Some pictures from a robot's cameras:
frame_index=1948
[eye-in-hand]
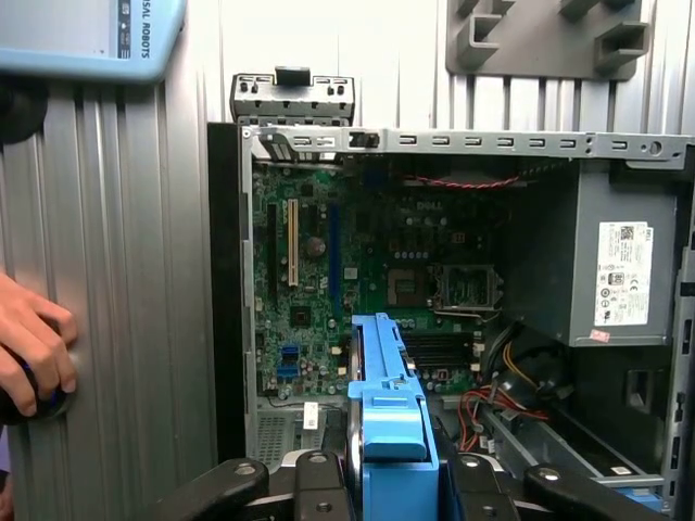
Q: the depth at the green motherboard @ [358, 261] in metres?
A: about 0.445 metres
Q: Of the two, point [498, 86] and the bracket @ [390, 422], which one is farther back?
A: point [498, 86]
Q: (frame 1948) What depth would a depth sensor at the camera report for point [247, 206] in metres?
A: about 0.281 metres
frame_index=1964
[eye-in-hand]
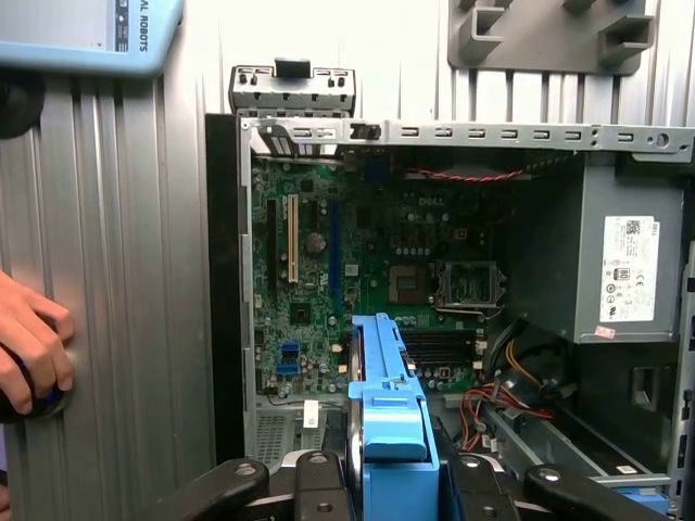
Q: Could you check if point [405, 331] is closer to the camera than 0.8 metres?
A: yes
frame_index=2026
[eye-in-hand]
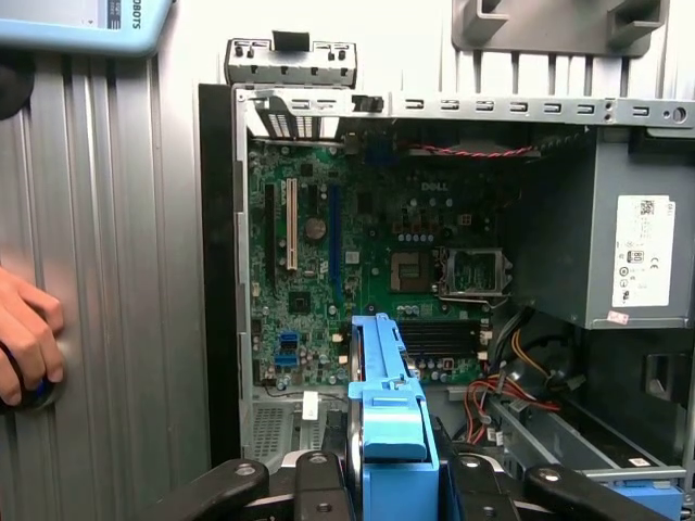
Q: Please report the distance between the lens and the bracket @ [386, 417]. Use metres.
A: about 0.121 metres
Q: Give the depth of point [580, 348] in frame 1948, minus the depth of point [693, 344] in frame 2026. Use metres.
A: 0.163 metres
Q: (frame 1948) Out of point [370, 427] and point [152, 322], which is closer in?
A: point [370, 427]
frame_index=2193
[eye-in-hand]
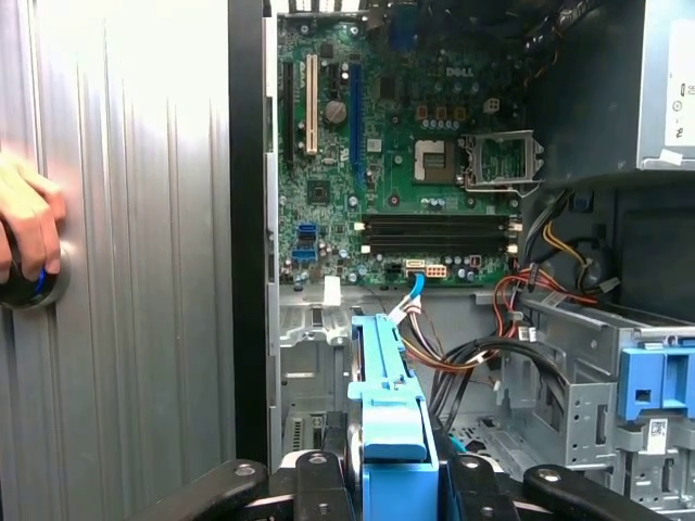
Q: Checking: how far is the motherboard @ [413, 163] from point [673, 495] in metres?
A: about 0.326 metres
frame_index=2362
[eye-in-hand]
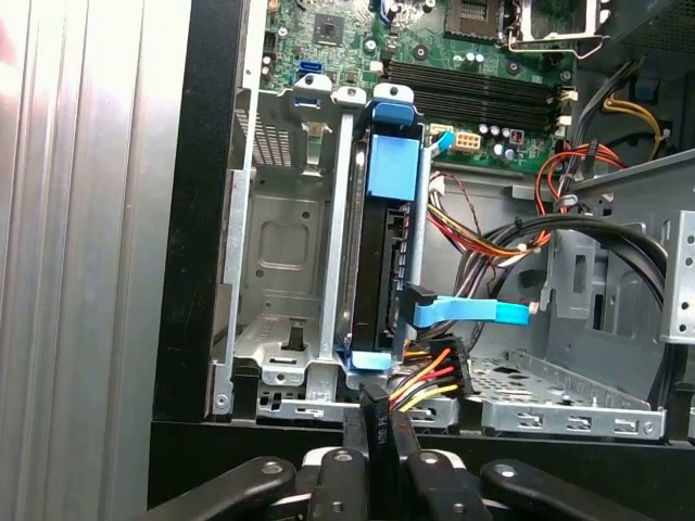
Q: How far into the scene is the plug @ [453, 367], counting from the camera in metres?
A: about 0.183 metres
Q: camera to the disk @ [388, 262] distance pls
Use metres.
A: about 0.188 metres
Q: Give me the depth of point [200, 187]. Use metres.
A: about 0.159 metres
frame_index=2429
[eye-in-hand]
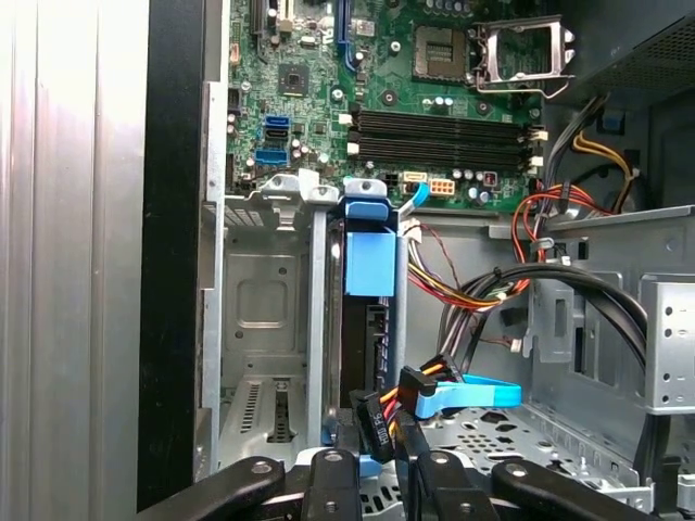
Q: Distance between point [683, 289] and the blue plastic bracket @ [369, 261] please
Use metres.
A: about 0.147 metres
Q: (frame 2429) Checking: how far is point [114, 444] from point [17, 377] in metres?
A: about 0.083 metres
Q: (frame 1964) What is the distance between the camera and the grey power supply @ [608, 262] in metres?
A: about 0.311 metres
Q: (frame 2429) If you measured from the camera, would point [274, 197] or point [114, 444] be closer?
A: point [274, 197]
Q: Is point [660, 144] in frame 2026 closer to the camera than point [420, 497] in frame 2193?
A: no
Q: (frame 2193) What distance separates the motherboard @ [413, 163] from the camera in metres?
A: about 0.406 metres
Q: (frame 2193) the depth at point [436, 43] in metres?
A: about 0.399 metres
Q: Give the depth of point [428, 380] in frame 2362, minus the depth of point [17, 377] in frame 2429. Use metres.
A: -0.122 metres
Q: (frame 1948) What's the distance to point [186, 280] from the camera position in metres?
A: about 0.450 metres
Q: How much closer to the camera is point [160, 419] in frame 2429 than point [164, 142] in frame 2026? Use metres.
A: 0.266 metres
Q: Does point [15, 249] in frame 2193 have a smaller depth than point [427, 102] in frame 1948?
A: yes
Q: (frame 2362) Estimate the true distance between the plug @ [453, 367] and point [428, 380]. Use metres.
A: about 0.012 metres
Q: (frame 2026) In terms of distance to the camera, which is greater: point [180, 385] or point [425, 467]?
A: point [180, 385]
